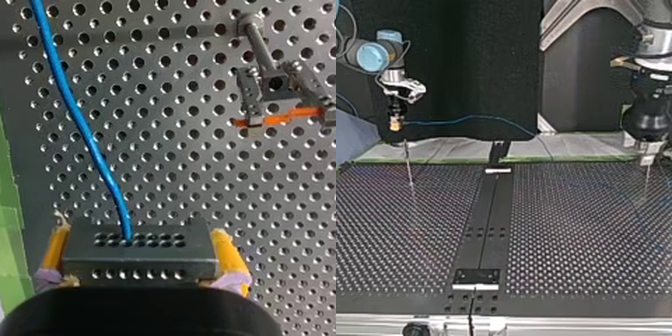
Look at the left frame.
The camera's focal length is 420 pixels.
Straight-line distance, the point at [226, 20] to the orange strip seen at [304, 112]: 16.3 cm.
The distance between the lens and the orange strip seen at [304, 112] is 16.4 cm.
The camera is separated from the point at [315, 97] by 16.9 cm.
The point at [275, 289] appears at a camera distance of 42.3 cm.
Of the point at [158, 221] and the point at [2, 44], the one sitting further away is the point at [158, 221].
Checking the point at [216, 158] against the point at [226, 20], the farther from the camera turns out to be the point at [216, 158].
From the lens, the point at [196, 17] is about 30.4 cm away.
